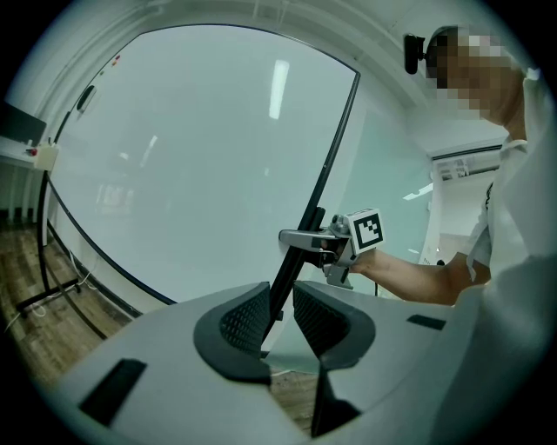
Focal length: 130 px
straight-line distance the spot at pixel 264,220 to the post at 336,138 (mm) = 264
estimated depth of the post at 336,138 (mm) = 277
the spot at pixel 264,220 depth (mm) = 248
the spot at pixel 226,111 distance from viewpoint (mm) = 217
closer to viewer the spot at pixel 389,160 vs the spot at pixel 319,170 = spot at pixel 319,170
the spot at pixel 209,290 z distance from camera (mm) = 231
